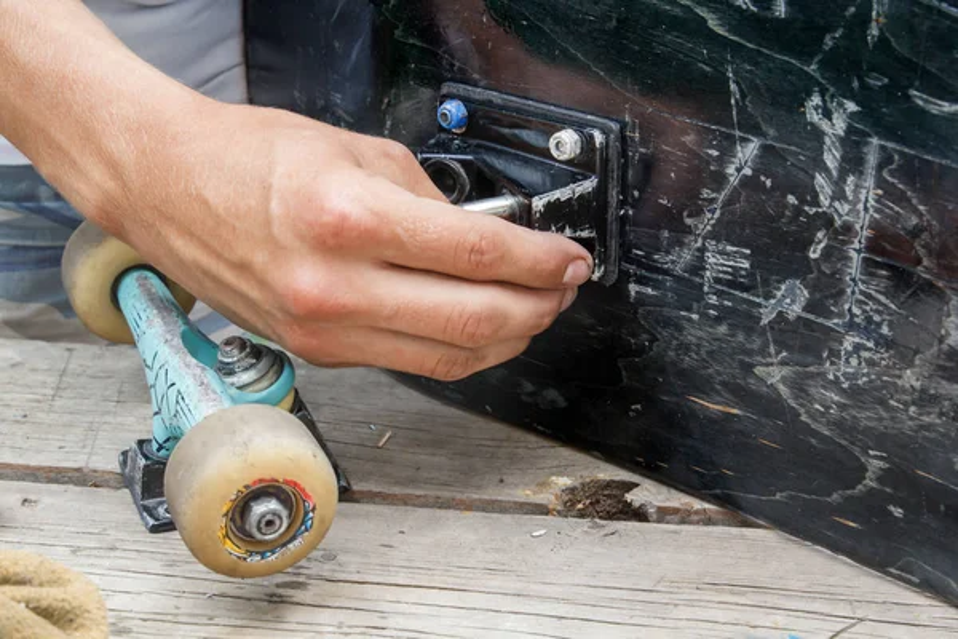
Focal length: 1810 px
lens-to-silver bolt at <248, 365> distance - 62.2cm
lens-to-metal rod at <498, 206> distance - 62.4cm
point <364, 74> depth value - 68.0cm
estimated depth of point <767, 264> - 60.1cm
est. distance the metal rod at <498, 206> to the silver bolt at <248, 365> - 10.2cm
